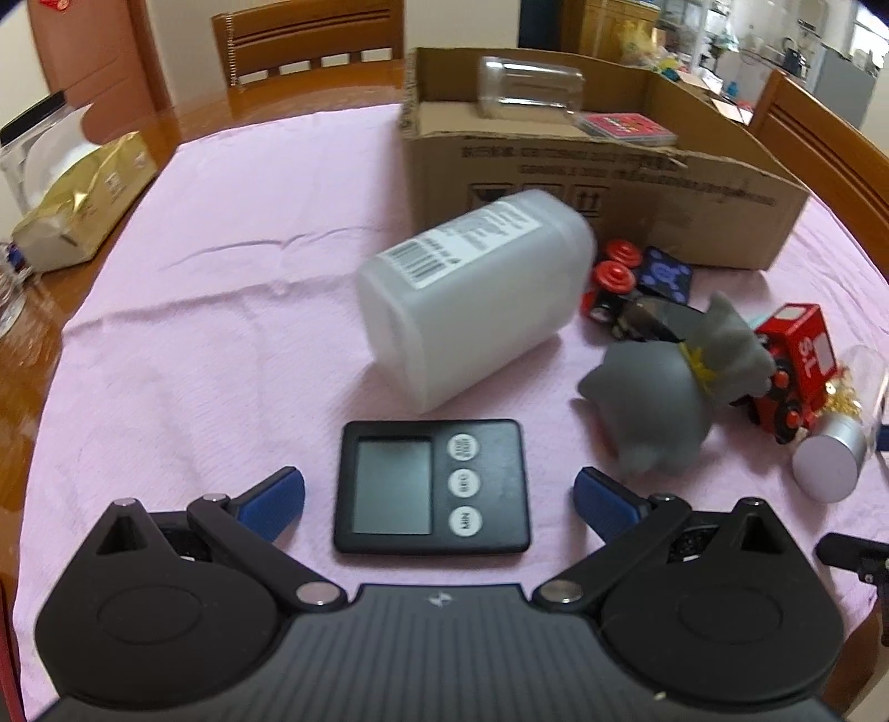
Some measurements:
Q: A curtain is lowered over the photo from its top edge. Which of the black timer or the white bottle at pixel <455, 301> gets covered first?
A: the white bottle
Q: Sorting by position in the frame with the highest in the image listed first, which of the white bottle at pixel <455, 301> or the black timer comes first?
A: the white bottle
Q: Which direction of camera yaw, right or left, would take the pink cloth at pixel <217, 362> farther from the middle of the image?
A: right
